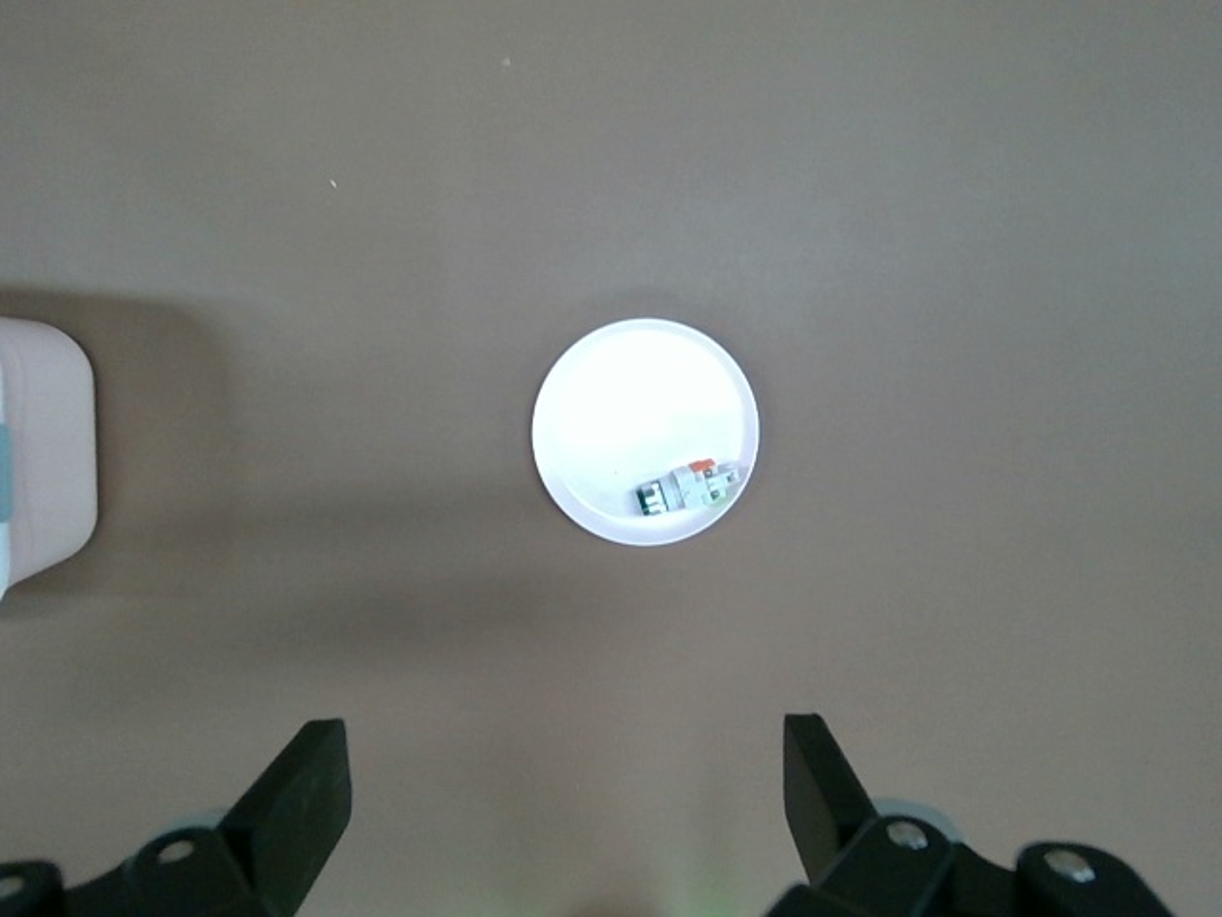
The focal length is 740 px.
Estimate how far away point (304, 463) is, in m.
0.617
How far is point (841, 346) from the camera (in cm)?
61.4
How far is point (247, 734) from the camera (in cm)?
64.6
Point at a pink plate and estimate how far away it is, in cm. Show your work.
Location: (594, 402)
Edge pixels: (531, 432), (758, 432)
Size in the image = 758 - 531 = 227 px
Real size ≈ 18.7 cm
Distance = focal length * real size / size in the image = 740 * 18.7 / 227 = 61.0 cm
